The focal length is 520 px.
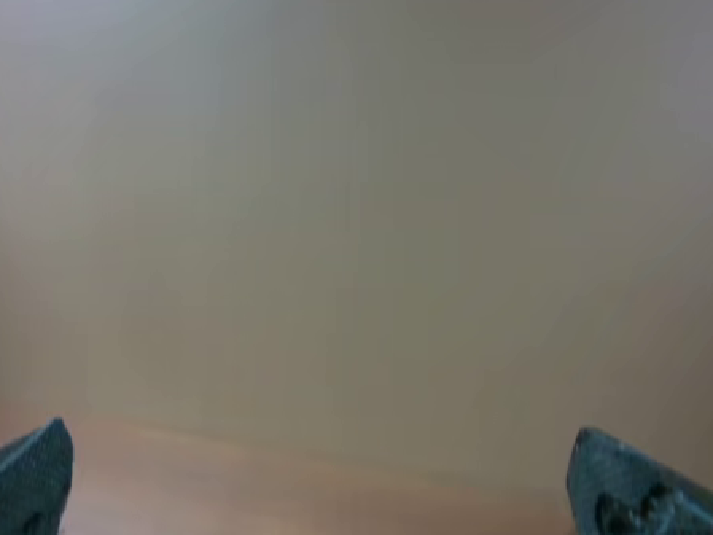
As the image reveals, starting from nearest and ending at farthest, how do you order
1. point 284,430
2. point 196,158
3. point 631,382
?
point 631,382
point 196,158
point 284,430

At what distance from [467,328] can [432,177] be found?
189 mm

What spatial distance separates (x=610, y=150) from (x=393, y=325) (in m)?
0.32

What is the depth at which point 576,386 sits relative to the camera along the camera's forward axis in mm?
622

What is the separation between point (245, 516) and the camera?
2.066 ft

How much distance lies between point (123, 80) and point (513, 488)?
75.1cm

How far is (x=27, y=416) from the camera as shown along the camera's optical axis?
858 mm

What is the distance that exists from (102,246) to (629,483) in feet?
2.63

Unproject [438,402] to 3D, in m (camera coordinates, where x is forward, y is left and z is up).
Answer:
(0.671, -0.103, -0.172)

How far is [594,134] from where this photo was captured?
0.57 meters

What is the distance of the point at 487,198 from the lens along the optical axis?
23.92 inches

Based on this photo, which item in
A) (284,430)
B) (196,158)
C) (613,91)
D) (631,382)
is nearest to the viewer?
(613,91)

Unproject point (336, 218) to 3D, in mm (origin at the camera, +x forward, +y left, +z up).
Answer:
(658, 26, 62)

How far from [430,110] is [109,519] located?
62.4cm

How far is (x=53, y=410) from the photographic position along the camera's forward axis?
33.51 inches

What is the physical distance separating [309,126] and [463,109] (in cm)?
18.7

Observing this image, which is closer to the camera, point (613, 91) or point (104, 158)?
point (613, 91)

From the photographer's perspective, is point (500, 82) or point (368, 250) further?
point (368, 250)

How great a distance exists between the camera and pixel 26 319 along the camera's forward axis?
2.713 feet

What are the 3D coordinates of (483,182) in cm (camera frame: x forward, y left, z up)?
(60.6, -14.5, 9.8)

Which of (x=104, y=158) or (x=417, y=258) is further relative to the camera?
(x=104, y=158)

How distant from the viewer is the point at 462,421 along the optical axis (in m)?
0.67

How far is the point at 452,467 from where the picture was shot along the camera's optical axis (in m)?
0.68
